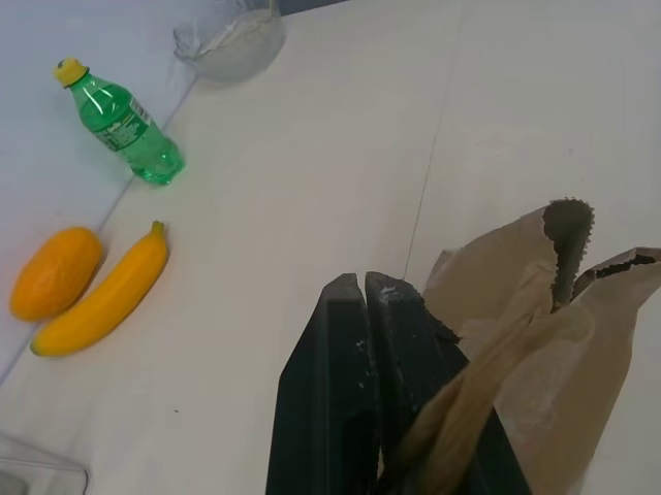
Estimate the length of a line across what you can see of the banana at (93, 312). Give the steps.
Physical size ≈ 15.5 cm
Edges: (48, 356), (167, 244)
Apparent size = √((167 − 48)² + (356 − 244)²) = 163 px
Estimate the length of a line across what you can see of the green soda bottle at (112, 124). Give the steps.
Physical size ≈ 5.8 cm
Edges: (99, 138), (135, 100)
Apparent size = √((135 − 99)² + (138 − 100)²) = 52 px
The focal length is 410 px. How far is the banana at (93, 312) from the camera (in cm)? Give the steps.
Depth = focal length × physical size / apparent size = 410 × 15.5 / 163 = 39.0 cm
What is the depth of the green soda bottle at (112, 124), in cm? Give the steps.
Depth = focal length × physical size / apparent size = 410 × 5.8 / 52 = 45.7 cm
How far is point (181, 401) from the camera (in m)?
0.332
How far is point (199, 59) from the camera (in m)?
0.546
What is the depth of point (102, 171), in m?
0.519
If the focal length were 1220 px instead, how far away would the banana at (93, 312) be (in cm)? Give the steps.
Depth = focal length × physical size / apparent size = 1220 × 15.5 / 163 = 116.0 cm
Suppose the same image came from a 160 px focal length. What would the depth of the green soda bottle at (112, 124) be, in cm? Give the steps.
Depth = focal length × physical size / apparent size = 160 × 5.8 / 52 = 17.8 cm
